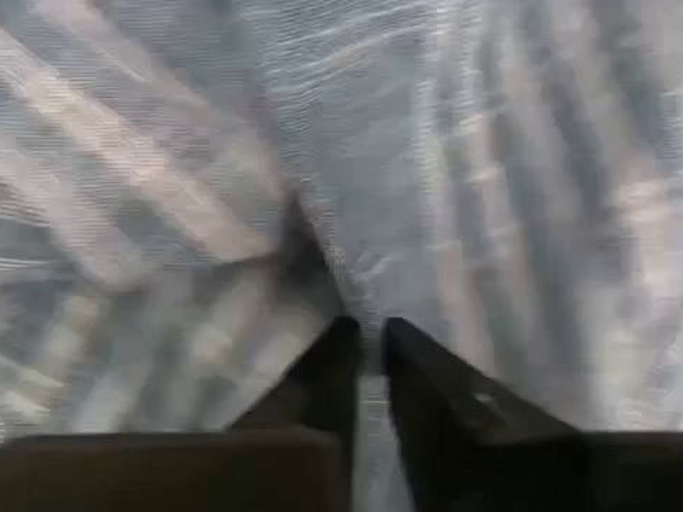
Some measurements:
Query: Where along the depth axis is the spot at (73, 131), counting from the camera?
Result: The depth is 100 millimetres.
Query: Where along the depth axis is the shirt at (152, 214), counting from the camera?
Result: The depth is 104 millimetres.
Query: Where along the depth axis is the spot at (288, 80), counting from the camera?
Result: The depth is 112 millimetres.
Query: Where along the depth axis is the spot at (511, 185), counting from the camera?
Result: The depth is 129 millimetres.
